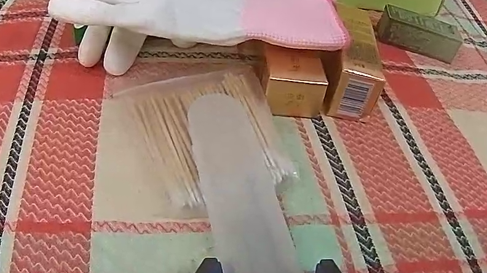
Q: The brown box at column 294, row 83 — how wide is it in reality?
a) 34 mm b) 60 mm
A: a) 34 mm
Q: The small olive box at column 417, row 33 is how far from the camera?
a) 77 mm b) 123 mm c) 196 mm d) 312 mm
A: d) 312 mm
